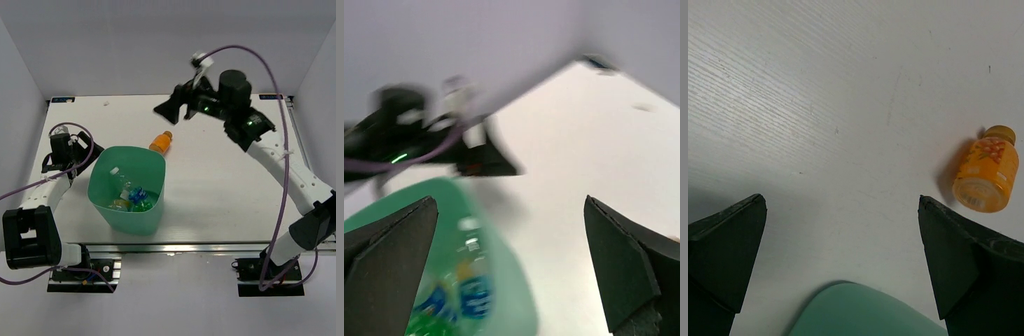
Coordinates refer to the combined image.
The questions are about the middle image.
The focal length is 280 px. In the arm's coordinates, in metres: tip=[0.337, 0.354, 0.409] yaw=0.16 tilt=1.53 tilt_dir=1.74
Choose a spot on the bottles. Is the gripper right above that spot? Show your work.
Bottles: at (473, 294)
Going straight down, the gripper lands at: (582, 316)
Gap right in the picture ≈ -0.152 m
Gap up in the picture ≈ 0.021 m
Picture right, in the arm's axes = (cos(yaw), sin(yaw)) = (cos(0.16), sin(0.16)) = (0.987, 0.159)
Picture up, in the arm's axes = (-sin(yaw), cos(yaw)) = (-0.159, 0.987)
Move = gap right × picture right + gap up × picture up = -0.152 × (0.987, 0.159) + 0.021 × (-0.159, 0.987) = (-0.153, -0.003) m
Target = tip + move = (0.337, 0.354) + (-0.153, -0.003) = (0.184, 0.351) m
Distance to move = √((-0.153)² + (-0.003)²) = 0.153 m
Lined up (within 0.02 m)? 0.153 ≥ 0.02, so no
